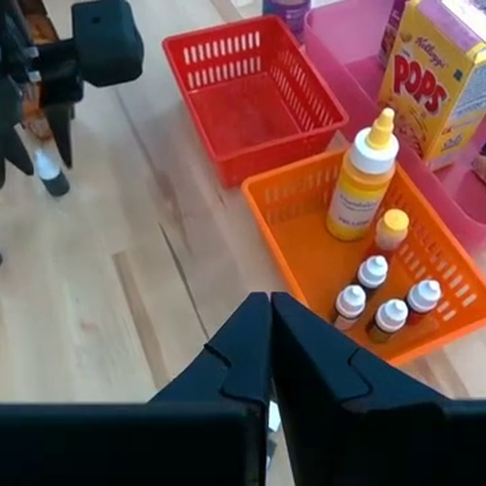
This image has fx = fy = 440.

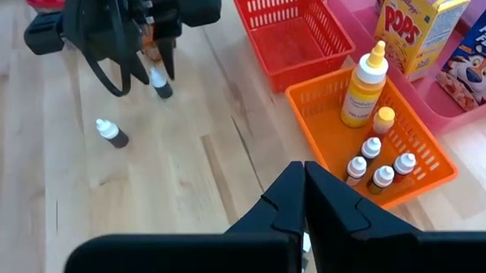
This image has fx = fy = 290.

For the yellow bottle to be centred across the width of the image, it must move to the left.
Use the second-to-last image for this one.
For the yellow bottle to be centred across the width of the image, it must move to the left.
